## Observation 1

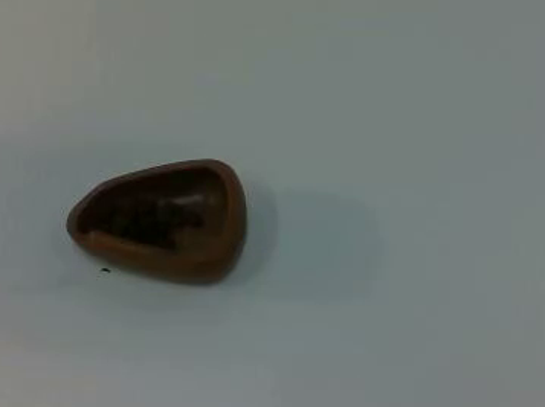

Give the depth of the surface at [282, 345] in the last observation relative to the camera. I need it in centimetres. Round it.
45 cm.
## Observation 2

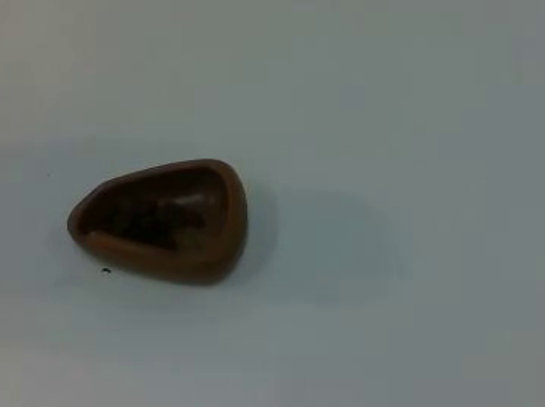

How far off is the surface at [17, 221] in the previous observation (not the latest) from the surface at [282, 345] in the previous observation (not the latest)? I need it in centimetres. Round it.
17 cm.
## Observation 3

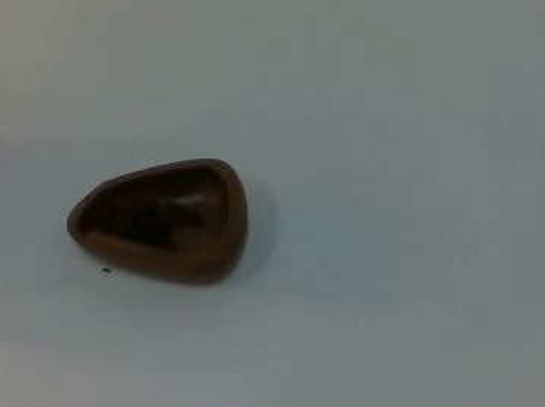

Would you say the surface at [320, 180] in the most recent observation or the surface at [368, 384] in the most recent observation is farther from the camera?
The surface at [320, 180] in the most recent observation.
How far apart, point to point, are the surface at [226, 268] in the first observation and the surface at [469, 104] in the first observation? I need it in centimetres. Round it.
19 cm.
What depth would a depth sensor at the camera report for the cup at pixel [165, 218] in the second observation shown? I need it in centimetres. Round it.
50 cm.
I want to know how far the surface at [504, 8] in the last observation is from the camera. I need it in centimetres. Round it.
62 cm.
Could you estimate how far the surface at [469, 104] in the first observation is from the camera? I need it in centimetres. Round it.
56 cm.
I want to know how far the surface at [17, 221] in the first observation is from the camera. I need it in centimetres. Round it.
52 cm.
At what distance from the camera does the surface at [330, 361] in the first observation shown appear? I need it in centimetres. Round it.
45 cm.
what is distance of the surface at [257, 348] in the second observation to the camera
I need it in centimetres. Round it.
45 cm.
